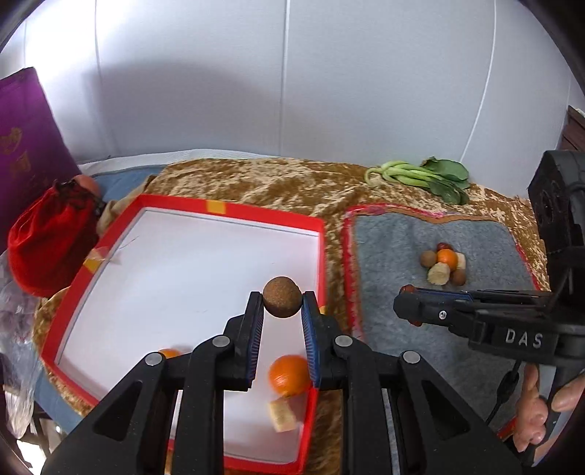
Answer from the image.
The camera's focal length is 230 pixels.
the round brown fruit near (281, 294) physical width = 2.0 centimeters
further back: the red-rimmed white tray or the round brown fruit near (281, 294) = the red-rimmed white tray
